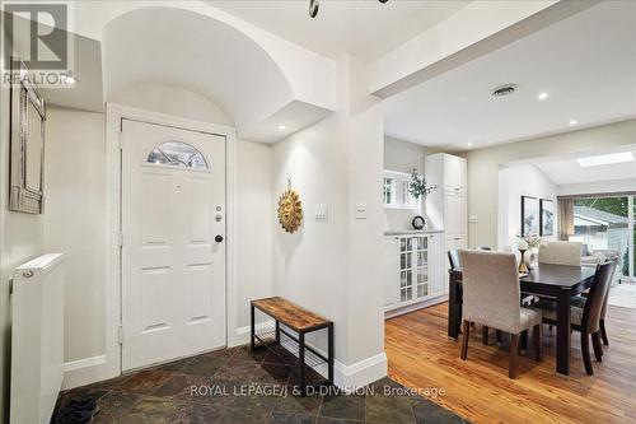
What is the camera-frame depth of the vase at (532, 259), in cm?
300.8
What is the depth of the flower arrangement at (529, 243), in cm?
313.5
